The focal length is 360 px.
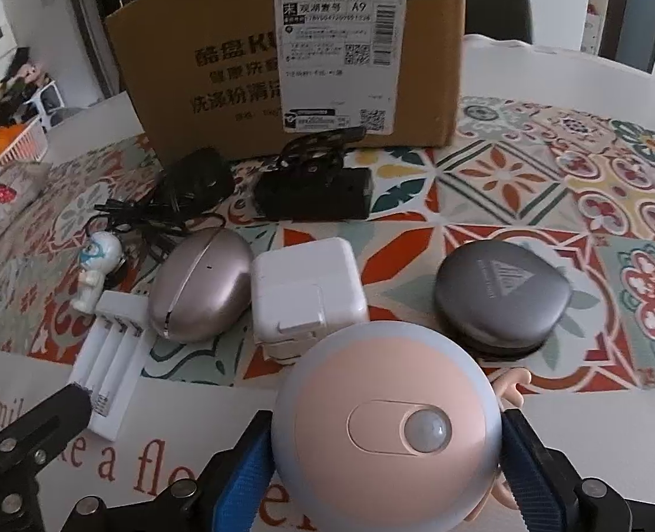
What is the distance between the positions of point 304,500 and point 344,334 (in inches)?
1.98

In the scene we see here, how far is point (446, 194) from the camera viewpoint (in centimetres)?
21.0

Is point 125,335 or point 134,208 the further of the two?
point 134,208

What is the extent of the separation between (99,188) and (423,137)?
314 millimetres

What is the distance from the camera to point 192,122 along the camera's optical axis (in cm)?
24.5

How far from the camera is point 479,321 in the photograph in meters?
0.124

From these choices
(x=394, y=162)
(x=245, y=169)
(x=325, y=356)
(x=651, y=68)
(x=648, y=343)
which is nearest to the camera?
(x=325, y=356)

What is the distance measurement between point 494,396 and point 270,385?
9.3 cm

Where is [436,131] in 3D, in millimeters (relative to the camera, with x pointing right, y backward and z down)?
(71, -232, -95)

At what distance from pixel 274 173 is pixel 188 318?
0.100m

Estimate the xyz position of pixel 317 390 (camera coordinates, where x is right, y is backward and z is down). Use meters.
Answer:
(-0.003, -0.095, 0.034)

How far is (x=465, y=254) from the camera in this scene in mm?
143

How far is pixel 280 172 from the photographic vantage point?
207mm

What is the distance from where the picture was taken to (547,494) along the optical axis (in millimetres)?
58

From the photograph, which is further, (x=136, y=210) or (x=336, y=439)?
(x=136, y=210)

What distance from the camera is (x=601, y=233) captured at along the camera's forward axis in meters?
0.172

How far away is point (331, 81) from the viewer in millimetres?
209

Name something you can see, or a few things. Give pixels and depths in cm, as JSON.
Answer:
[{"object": "table", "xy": [589, 450], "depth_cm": 10.1}, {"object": "rose-gold oval case", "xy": [200, 286], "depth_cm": 15.7}, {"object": "white square charger", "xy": [309, 292], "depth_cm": 13.9}, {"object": "dark grey rounded case", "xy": [500, 292], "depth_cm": 12.6}]
